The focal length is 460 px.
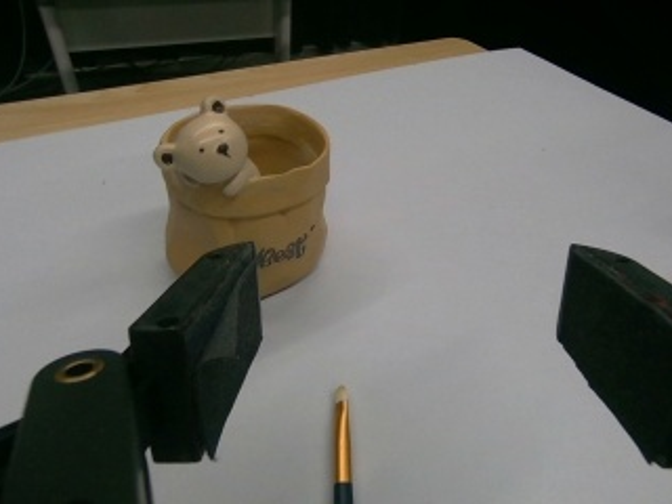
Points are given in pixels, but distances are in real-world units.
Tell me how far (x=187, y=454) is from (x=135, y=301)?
18.5 cm

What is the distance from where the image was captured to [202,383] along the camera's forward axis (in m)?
0.07

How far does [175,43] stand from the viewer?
60.32 inches

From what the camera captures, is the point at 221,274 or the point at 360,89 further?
the point at 360,89

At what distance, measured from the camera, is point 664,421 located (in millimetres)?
67

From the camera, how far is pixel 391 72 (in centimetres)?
48.0

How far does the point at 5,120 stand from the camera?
0.39 m

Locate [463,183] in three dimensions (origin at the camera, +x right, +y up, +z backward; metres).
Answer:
(0.098, 0.053, -0.347)

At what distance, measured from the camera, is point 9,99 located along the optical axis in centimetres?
164.5

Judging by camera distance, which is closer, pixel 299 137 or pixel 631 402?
pixel 631 402

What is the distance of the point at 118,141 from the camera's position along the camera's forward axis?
0.34m

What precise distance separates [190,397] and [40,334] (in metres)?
0.19

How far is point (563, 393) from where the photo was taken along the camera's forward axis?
0.726ft

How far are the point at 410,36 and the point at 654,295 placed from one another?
147.4cm

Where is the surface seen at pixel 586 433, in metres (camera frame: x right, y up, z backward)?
(0.118, -0.086, -0.206)

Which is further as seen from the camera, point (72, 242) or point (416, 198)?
point (416, 198)

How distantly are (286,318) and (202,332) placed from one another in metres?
0.17

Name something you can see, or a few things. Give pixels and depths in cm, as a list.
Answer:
- bear-faced pot [244,194]: 19.6 cm
